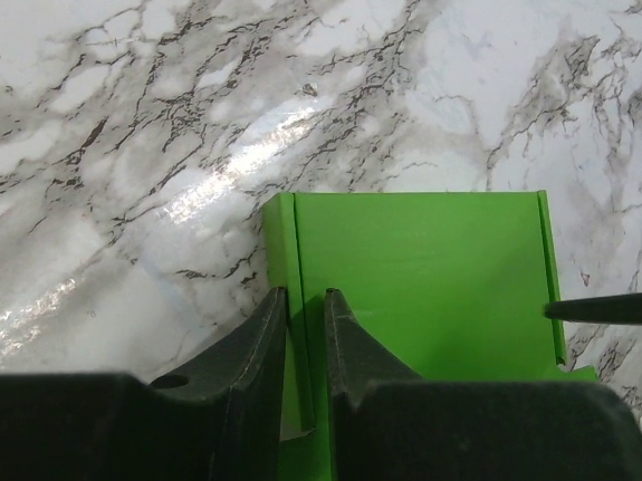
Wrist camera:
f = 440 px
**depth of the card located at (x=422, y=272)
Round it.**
about 7 inches

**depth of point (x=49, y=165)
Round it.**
about 6 inches

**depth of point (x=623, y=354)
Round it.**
about 10 inches

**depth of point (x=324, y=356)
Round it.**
about 6 inches

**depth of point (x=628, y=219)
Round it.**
about 10 inches

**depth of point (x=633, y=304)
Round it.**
about 4 inches

